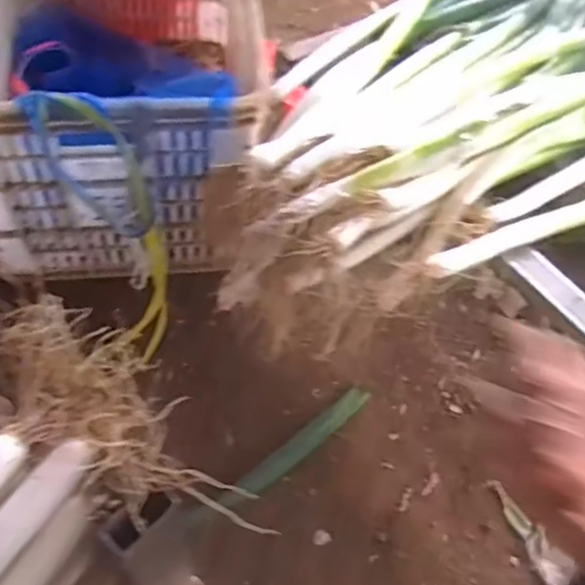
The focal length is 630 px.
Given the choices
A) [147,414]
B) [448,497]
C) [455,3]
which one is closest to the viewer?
[147,414]

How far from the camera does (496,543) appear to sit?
71.0 cm

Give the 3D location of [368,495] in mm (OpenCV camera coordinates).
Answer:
(89, 235, 737)

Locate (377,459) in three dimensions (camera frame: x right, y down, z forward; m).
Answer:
(0.102, 0.200, 0.759)

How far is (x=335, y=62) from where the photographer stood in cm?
78.5

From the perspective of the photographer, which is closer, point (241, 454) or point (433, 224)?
point (433, 224)

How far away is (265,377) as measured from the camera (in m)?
0.786

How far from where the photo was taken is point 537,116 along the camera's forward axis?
0.673m

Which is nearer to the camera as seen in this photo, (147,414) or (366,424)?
(147,414)

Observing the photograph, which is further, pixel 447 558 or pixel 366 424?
pixel 366 424

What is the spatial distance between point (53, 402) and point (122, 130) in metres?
0.348

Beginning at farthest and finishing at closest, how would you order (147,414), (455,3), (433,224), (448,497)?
1. (455,3)
2. (448,497)
3. (433,224)
4. (147,414)

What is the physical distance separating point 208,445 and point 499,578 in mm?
358

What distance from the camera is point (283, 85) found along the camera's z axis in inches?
29.35

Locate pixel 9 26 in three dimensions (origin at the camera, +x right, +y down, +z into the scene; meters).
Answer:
(-0.413, -0.389, 0.934)

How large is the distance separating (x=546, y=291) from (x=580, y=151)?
19.6 cm

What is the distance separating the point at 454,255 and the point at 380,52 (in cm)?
35.0

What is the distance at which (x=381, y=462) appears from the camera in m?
0.758

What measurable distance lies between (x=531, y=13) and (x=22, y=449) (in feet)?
2.583

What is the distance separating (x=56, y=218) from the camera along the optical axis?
77.3cm

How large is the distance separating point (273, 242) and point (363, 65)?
325 mm

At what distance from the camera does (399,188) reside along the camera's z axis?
2.039 feet

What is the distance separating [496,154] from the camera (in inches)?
26.53
